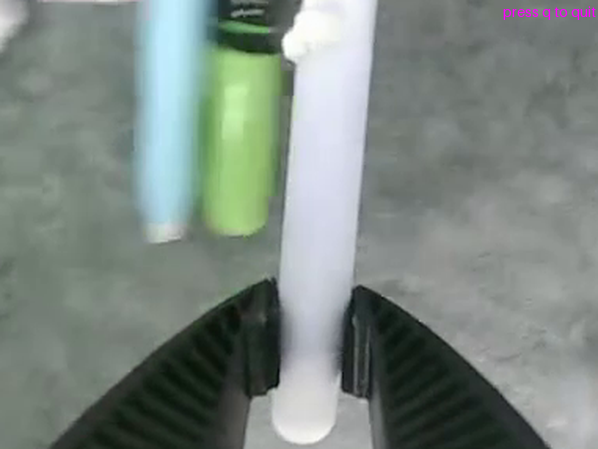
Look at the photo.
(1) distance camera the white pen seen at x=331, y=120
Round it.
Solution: 12 cm.
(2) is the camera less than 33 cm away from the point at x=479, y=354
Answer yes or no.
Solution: Yes.
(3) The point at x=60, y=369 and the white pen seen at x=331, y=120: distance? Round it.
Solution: 11 cm.
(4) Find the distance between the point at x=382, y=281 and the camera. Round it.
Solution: 17 cm.
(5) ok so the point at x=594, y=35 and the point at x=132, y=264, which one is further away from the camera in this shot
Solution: The point at x=132, y=264.
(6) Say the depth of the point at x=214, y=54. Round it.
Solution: 14 cm.
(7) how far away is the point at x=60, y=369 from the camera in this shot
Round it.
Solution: 19 cm.
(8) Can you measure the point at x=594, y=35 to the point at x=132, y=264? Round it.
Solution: 12 cm.
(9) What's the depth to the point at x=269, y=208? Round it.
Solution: 16 cm.
